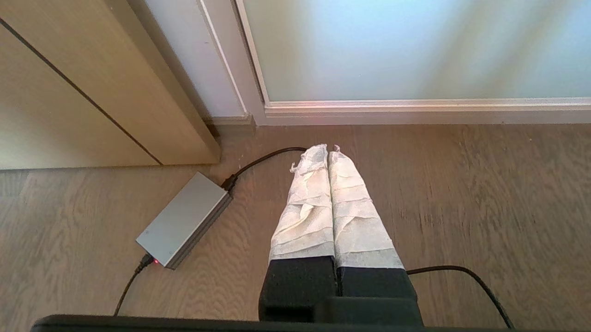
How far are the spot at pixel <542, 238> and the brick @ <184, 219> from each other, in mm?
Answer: Close to 819 millimetres.
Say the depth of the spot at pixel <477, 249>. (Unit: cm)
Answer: Its depth is about 67.8 centimetres.
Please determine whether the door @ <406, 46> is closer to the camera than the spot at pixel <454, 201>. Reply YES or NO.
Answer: YES.
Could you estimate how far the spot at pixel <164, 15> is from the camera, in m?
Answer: Depth: 0.523 metres.
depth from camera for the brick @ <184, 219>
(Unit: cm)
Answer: 69.4 centimetres.
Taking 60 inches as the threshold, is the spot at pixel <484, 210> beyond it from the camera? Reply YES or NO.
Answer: NO.
